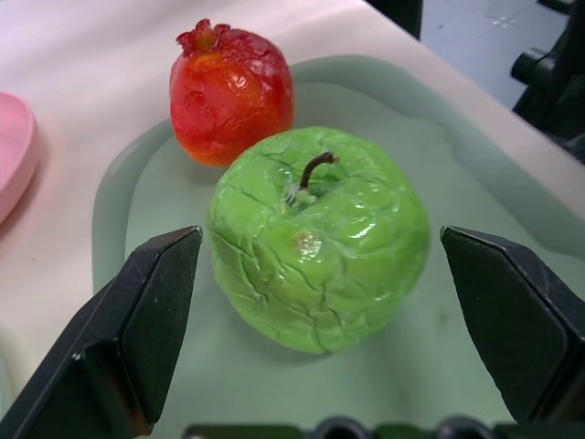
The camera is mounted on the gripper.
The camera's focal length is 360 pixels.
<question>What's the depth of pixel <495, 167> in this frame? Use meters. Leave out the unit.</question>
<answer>0.162</answer>
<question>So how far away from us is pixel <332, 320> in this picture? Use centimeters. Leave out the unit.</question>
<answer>10.0</answer>
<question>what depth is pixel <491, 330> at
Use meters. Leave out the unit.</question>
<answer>0.080</answer>
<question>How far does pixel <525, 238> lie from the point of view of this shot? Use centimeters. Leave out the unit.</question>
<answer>13.9</answer>
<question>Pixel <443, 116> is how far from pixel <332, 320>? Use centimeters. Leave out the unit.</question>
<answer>13.7</answer>
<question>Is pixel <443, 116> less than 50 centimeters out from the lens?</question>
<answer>yep</answer>
